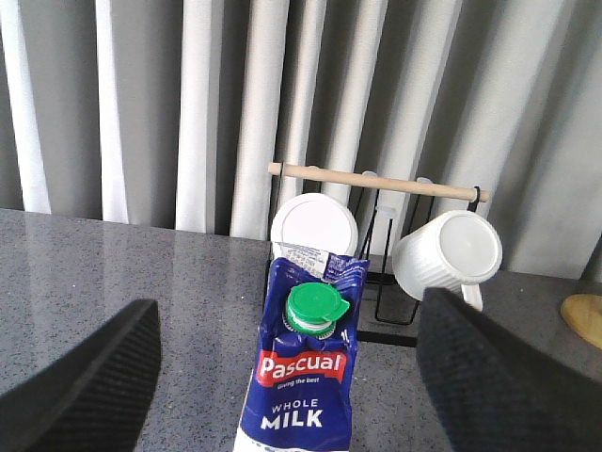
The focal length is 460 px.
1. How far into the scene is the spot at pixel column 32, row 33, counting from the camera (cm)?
57.0
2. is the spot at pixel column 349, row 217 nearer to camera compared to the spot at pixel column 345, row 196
Yes
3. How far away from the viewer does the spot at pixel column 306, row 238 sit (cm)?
45.1
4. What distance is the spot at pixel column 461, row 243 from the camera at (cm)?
45.3
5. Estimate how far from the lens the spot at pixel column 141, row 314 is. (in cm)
9.5
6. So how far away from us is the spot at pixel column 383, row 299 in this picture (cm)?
59.0
